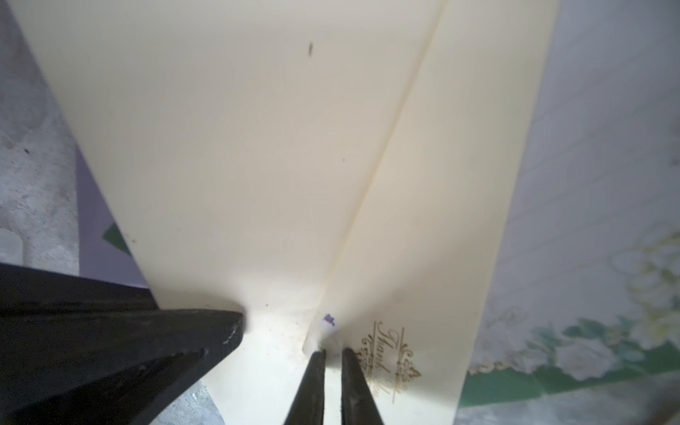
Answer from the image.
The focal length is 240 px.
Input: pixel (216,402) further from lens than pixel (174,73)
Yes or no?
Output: yes
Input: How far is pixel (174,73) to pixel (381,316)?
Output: roughly 0.102 m
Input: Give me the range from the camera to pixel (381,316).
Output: Depth: 0.082 m.
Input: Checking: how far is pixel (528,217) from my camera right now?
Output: Maybe 0.061 m.
